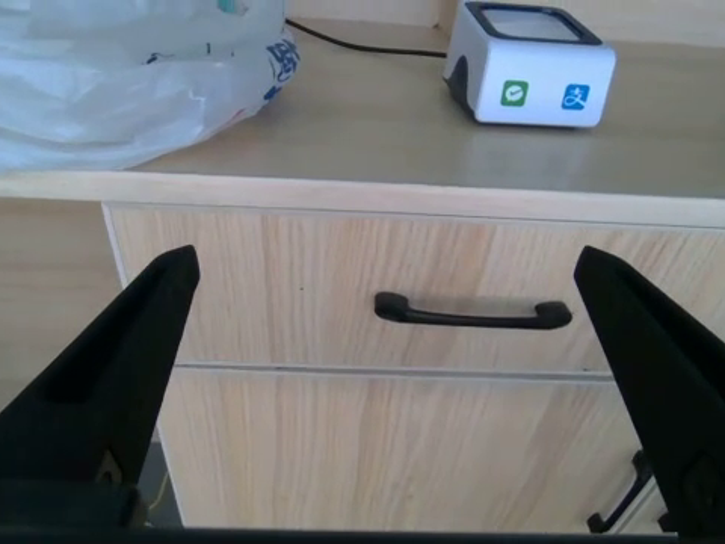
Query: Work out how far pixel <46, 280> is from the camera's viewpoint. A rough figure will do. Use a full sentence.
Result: By my estimate, pixel <46, 280> is 83 centimetres from the camera.
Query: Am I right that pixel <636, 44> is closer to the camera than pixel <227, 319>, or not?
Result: no
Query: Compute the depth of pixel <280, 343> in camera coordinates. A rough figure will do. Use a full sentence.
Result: The camera is separated from pixel <280, 343> by 34 centimetres.
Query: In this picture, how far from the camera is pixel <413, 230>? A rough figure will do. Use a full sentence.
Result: The range from the camera to pixel <413, 230> is 29 centimetres.
